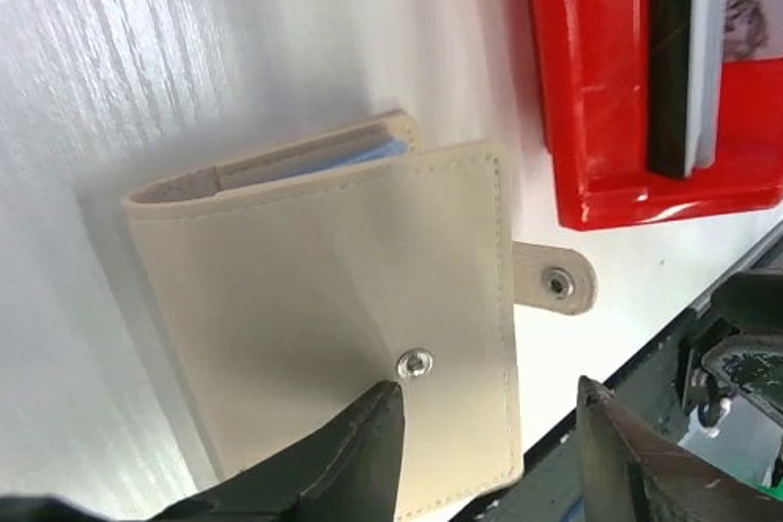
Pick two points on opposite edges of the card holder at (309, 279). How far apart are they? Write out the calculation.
Actual span ≈ 10.2 cm
Opposite edges: (188, 384), (565, 251)
Apparent span = √((565 - 188)² + (384 - 251)²) = 400 px
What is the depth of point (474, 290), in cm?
14.5
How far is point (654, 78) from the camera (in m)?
0.17
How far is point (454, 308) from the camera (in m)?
0.14
